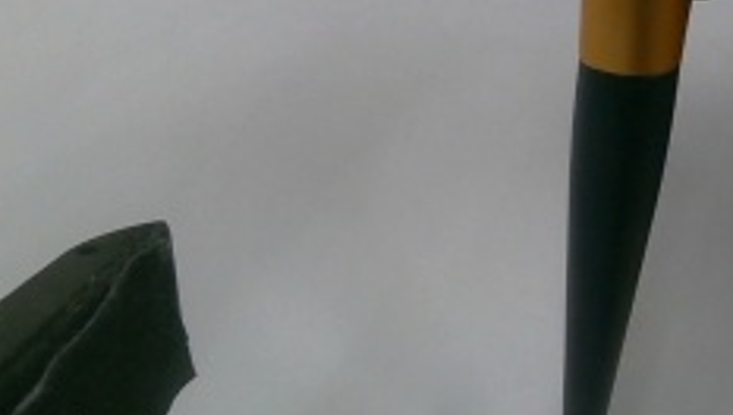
- What's the additional depth of the point at <335, 26> compared with the point at <423, 337>? Answer in a sentence.
- The depth of the point at <335, 26> minus the depth of the point at <423, 337> comes out to 0.151 metres.
- nearer the camera? the point at <693, 105> or the point at <608, 237>
Answer in a sentence.
- Measured from the camera, the closer of the point at <693, 105> and the point at <608, 237> is the point at <608, 237>.
- Depth to the point at <224, 92>, please. Answer in a sentence.
- The distance between the lens and the point at <224, 92> is 0.323 metres.
